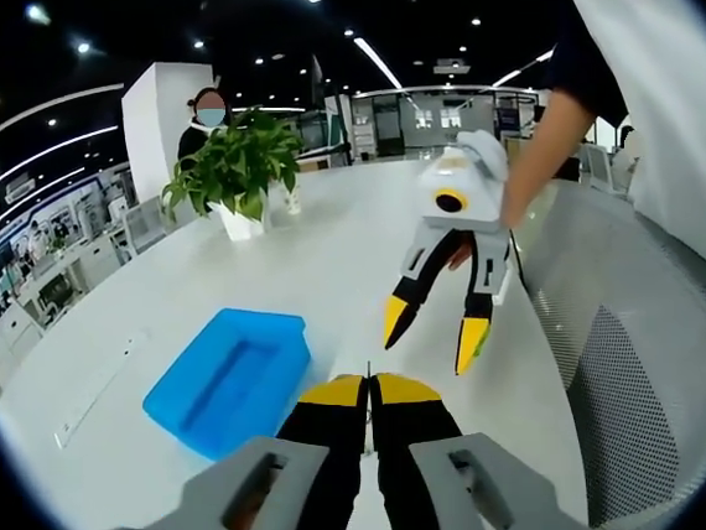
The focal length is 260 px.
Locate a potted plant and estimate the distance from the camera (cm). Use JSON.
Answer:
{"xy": [232, 177], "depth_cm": 53.6}

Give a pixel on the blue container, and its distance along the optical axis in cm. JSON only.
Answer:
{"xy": [232, 374], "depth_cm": 25.9}

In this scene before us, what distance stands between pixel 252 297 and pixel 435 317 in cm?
28.3

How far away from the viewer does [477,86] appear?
4.272 meters

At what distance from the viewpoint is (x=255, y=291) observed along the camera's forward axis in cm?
41.8

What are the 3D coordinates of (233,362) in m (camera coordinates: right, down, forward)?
(-0.145, 0.117, 0.277)

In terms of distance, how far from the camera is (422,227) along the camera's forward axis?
0.257 metres

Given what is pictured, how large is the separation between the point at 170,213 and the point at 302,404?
61.6 cm

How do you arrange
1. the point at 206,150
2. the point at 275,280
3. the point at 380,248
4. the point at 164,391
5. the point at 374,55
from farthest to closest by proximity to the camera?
the point at 374,55
the point at 206,150
the point at 380,248
the point at 275,280
the point at 164,391

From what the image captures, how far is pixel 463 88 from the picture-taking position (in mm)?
4374

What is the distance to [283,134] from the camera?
0.573 metres

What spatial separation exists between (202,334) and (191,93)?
3.673 meters

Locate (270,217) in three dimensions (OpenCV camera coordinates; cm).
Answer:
(-27.5, -15.7, 83.1)

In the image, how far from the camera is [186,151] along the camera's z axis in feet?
3.687

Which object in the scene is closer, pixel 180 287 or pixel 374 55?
pixel 180 287

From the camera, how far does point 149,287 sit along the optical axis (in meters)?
0.499

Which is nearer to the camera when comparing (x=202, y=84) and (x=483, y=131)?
(x=483, y=131)

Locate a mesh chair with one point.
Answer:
[634, 379]

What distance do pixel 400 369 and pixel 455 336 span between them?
7.4 cm

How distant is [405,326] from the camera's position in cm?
23.5
